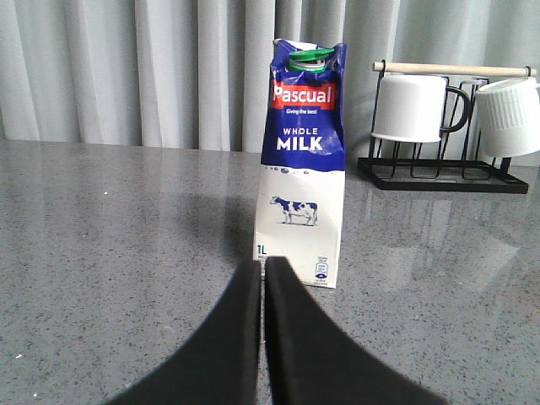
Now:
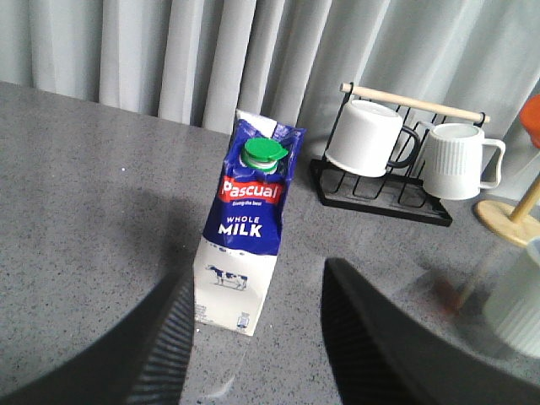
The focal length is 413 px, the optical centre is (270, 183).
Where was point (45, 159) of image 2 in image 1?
[97, 183]
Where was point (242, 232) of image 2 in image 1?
[302, 147]
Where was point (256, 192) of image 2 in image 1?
[309, 99]
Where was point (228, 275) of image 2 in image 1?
[295, 206]
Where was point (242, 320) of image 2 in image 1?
[320, 267]
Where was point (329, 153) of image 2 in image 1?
[376, 132]
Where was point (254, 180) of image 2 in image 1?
[304, 83]
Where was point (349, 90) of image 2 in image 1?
[382, 68]
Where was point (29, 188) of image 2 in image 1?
[84, 203]
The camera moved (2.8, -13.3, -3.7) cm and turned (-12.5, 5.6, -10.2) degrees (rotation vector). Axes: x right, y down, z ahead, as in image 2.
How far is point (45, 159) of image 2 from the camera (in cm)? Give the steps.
Match in image 1: (97, 183)
Lens distortion: small
With the camera's turn undone = (97, 183) rotated by (12.5, -5.6, 10.2) degrees = (52, 52)
Disparity in y = 52 − 159 = -107 px
Pixels from centre = 52 − 183 = -131 px
Depth = (focal length × move down − pixels from centre × move ahead) / disparity = (413 × (-13.3) − (-131) × (-3.7)) / (-107) = (-5492.9 − 484.7) / (-107) = -5977.6 / (-107) = 55.9 cm
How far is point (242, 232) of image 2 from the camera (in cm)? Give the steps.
Match in image 1: (302, 147)
Lens distortion: small
With the camera's turn undone = (302, 147) rotated by (12.5, -5.6, 10.2) degrees = (276, 57)
Disparity in y = 57 − 232 = -175 px
Pixels from centre = 57 − 183 = -126 px
Depth = (focal length × move down − pixels from centre × move ahead) / disparity = (413 × (-13.3) − (-126) × (-3.7)) / (-175) = (-5492.9 − 466.2) / (-175) = -5959.1 / (-175) = 34.1 cm
